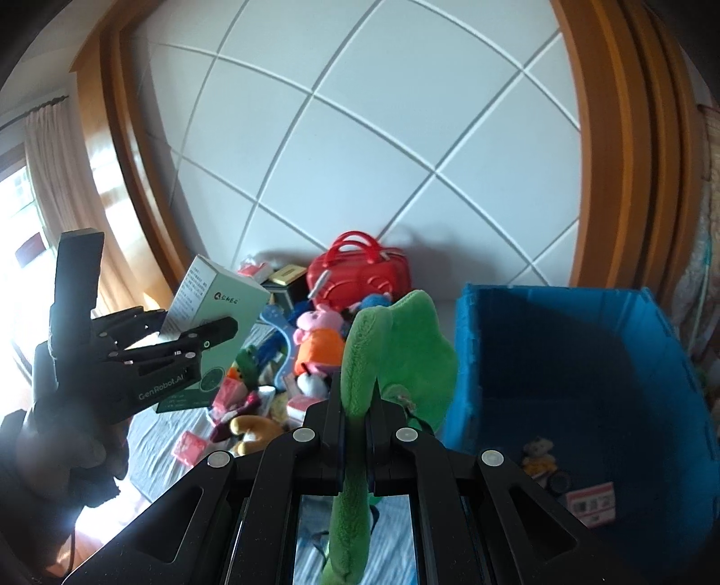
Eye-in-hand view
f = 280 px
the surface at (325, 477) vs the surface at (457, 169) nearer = The surface at (325, 477)
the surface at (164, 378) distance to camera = 13.1 cm
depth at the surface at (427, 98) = 56.3 cm
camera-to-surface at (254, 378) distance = 73.5 cm
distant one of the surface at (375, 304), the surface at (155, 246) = The surface at (155, 246)
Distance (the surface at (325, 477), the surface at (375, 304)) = 65.5 cm
